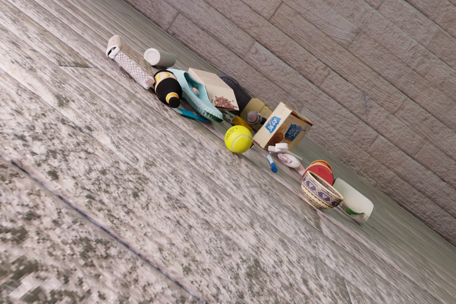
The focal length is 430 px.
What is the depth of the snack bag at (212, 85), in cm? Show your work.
Edges: (189, 68), (238, 109)
True span ≈ 19.6 cm
Apparent span = √((238 − 189)² + (109 − 68)²) = 64 px
Distance = focal length × true span / apparent span = 430 × 19.6 / 64 = 131.7 cm
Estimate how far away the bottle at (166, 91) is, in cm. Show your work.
Edges: (158, 71), (177, 107)
True span ≈ 9.5 cm
Apparent span = √((177 − 158)² + (107 − 71)²) = 41 px
Distance = focal length × true span / apparent span = 430 × 9.5 / 41 = 99.6 cm
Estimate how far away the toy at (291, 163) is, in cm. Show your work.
Edges: (277, 153), (304, 171)
True span ≈ 10.1 cm
Apparent span = √((304 − 277)² + (171 − 153)²) = 32 px
Distance = focal length × true span / apparent span = 430 × 10.1 / 32 = 135.7 cm
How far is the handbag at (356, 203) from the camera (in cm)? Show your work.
Edges: (332, 185), (371, 214)
True span ≈ 14.5 cm
Apparent span = √((371 − 332)² + (214 − 185)²) = 49 px
Distance = focal length × true span / apparent span = 430 × 14.5 / 49 = 127.2 cm
